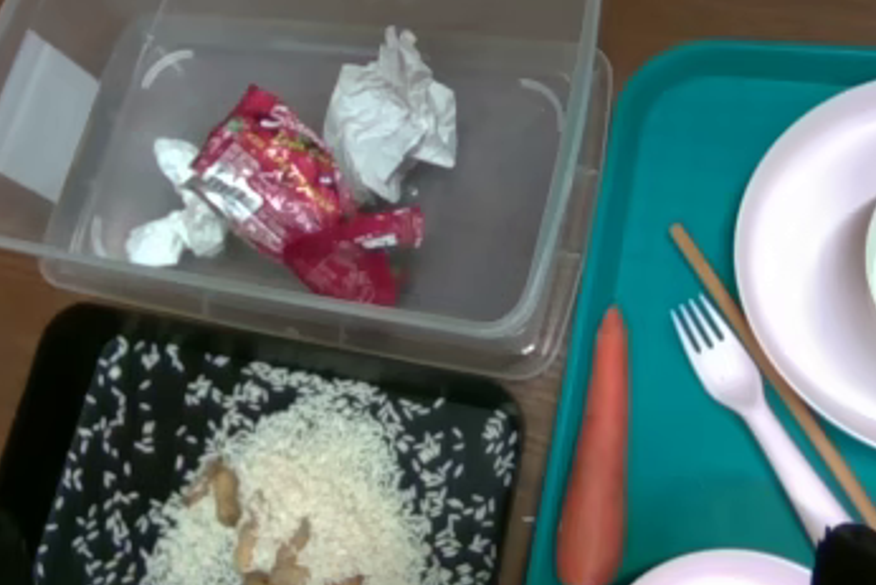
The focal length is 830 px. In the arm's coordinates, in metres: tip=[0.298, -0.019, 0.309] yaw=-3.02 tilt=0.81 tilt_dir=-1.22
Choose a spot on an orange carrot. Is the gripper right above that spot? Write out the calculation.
Orange carrot: pixel (591, 528)
Where the gripper would land: (566, 552)
Gap right in the picture ≈ 0.011 m
Gap up in the picture ≈ 0.011 m
Picture right, in the arm's axes = (cos(yaw), sin(yaw)) = (cos(-3.02), sin(-3.02)) = (-0.993, -0.121)
Picture up, in the arm's axes = (-sin(yaw), cos(yaw)) = (0.121, -0.993)
Move = gap right × picture right + gap up × picture up = 0.011 × (-0.993, -0.121) + 0.011 × (0.121, -0.993) = (-0.010, -0.012) m
Target = tip + move = (0.298, -0.019) + (-0.010, -0.012) = (0.288, -0.031) m
Length of the move = √((-0.010)² + (-0.012)²) = 0.016 m
Lined up (within 0.02 m)? 0.016 < 0.02, so yes
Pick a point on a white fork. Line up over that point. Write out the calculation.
White fork: pixel (720, 363)
Where the gripper would land: (566, 552)
Gap right in the picture ≈ 0.074 m
Gap up in the picture ≈ 0.085 m
Picture right, in the arm's axes = (cos(yaw), sin(yaw)) = (cos(-3.02), sin(-3.02)) = (-0.993, -0.121)
Picture up, in the arm's axes = (-sin(yaw), cos(yaw)) = (0.121, -0.993)
Move = gap right × picture right + gap up × picture up = 0.074 × (-0.993, -0.121) + 0.085 × (0.121, -0.993) = (-0.063, -0.093) m
Target = tip + move = (0.298, -0.019) + (-0.063, -0.093) = (0.235, -0.112) m
Length of the move = √((-0.063)² + (-0.093)²) = 0.112 m
Already lined up (within 0.02 m)? 0.112 ≥ 0.02, so no
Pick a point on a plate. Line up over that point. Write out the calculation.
Plate: pixel (867, 135)
Where the gripper would land: (566, 552)
Gap right in the picture ≈ 0.153 m
Gap up in the picture ≈ 0.193 m
Picture right, in the arm's axes = (cos(yaw), sin(yaw)) = (cos(-3.02), sin(-3.02)) = (-0.993, -0.121)
Picture up, in the arm's axes = (-sin(yaw), cos(yaw)) = (0.121, -0.993)
Move = gap right × picture right + gap up × picture up = 0.153 × (-0.993, -0.121) + 0.193 × (0.121, -0.993) = (-0.129, -0.210) m
Target = tip + move = (0.298, -0.019) + (-0.129, -0.210) = (0.169, -0.229) m
Length of the move = √((-0.129)² + (-0.210)²) = 0.246 m
Already lined up (within 0.02 m)? 0.246 ≥ 0.02, so no
